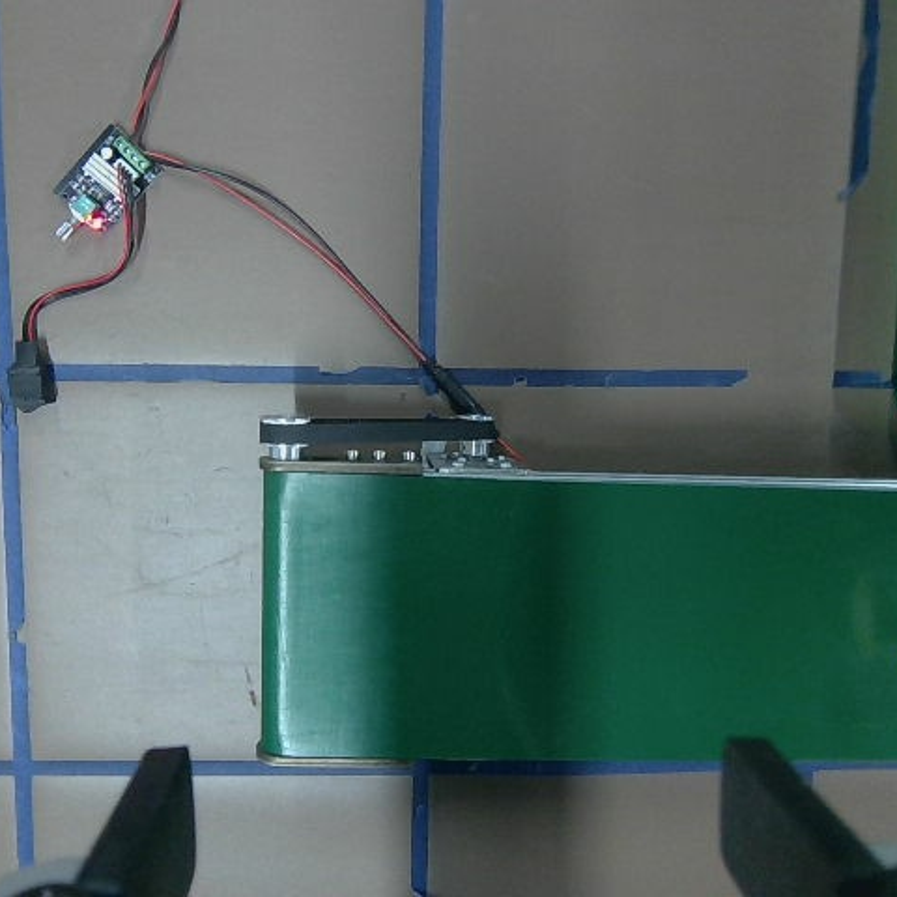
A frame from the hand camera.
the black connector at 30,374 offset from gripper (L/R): Left 8 in.
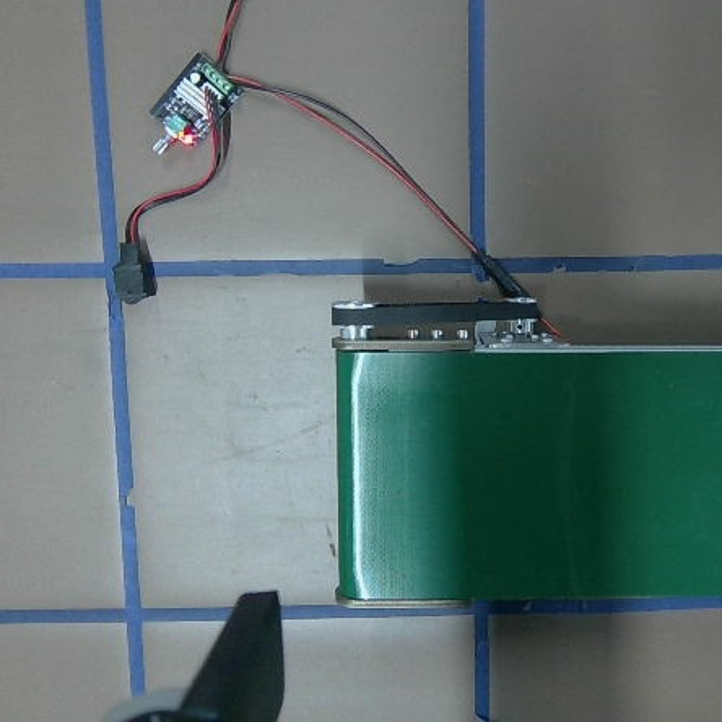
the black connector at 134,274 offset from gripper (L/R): Left 8 in.
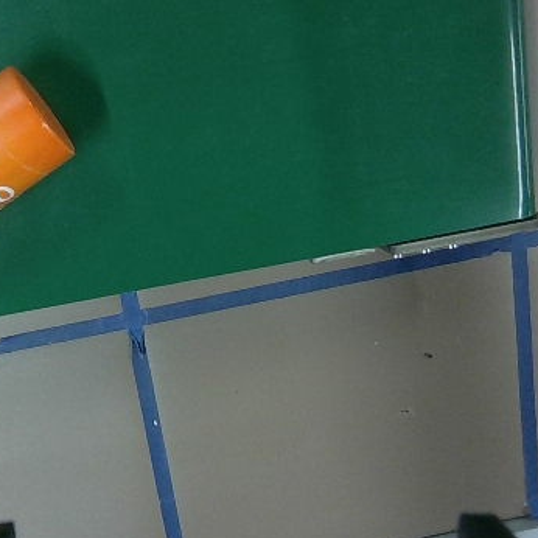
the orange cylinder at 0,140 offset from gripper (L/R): Left 3 in.
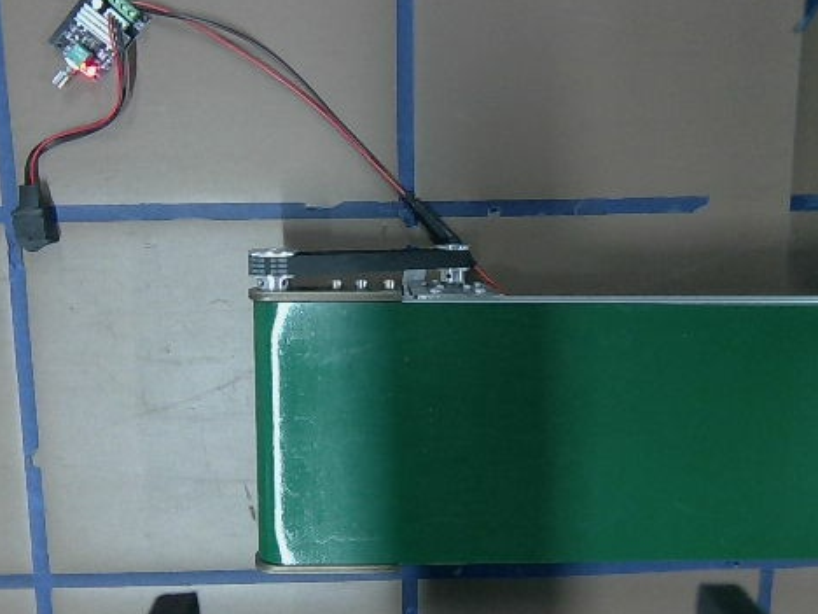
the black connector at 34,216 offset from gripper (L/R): Left 9 in.
